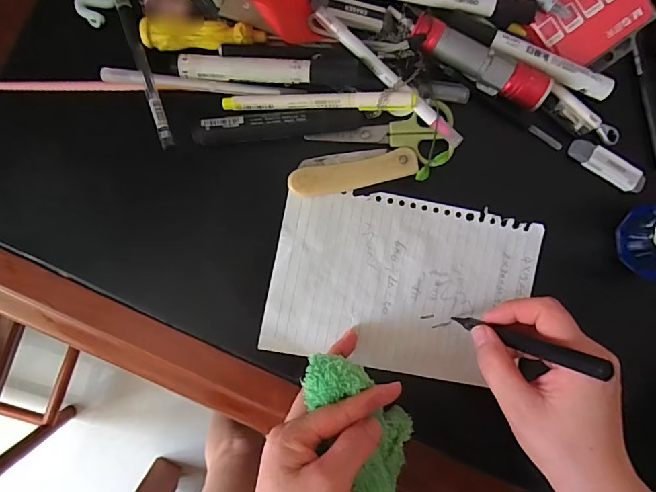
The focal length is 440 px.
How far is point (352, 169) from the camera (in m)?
0.340
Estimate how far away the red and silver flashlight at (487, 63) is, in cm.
33.6
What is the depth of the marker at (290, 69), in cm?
33.0
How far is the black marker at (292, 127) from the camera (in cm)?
33.5
